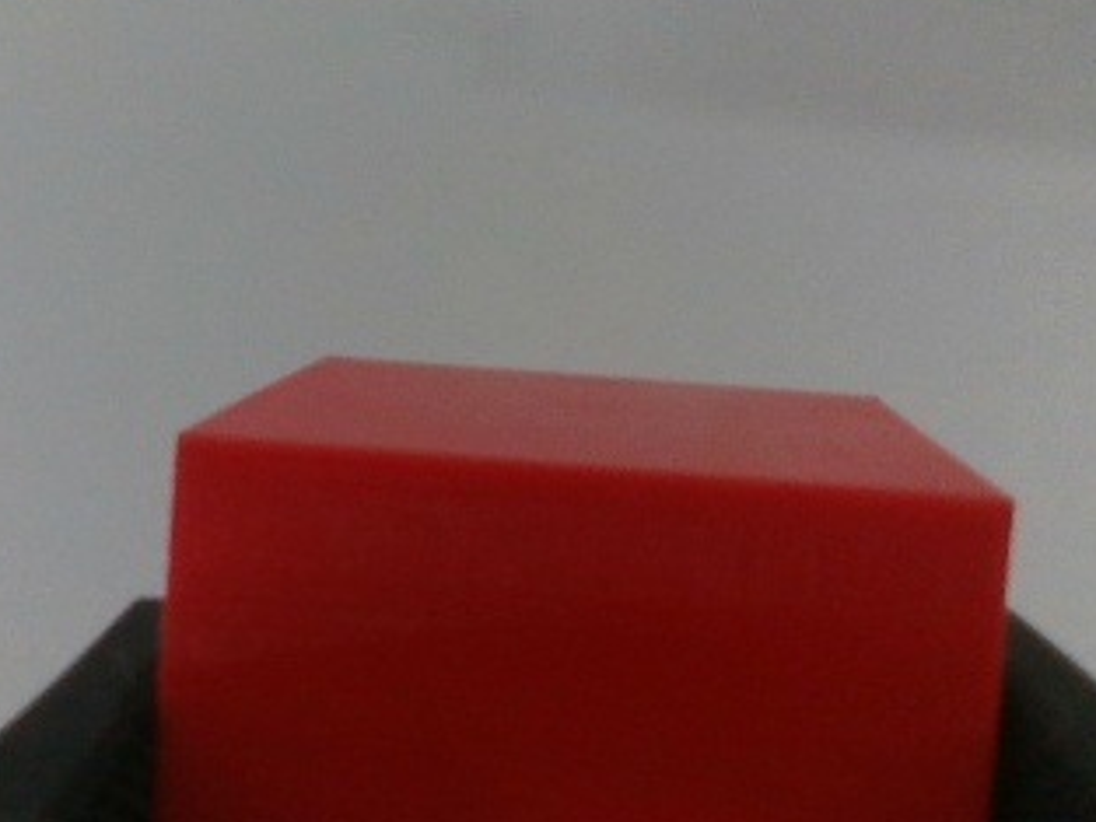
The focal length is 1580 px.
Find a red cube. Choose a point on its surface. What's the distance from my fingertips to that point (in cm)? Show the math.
Where the fingertips would meet: at (540, 732), depth ≈ 11.9 cm
Red cube: at (586, 613), depth ≈ 9.2 cm
Ahead = object depth - fingertip depth = 9.2 - 11.9 = -2.7 cm
Right of the fingertips ≈ 0.1 cm
Down from the fingertips ≈ -1.4 cm
Total distance = sqrt(ahead^2 + right^2 + down^2) = sqrt((-2.7)^2 + 0.1^2 + (-1.4)^2) = 3.0 cm
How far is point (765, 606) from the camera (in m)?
0.092
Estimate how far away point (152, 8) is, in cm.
22.3
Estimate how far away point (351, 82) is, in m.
0.222
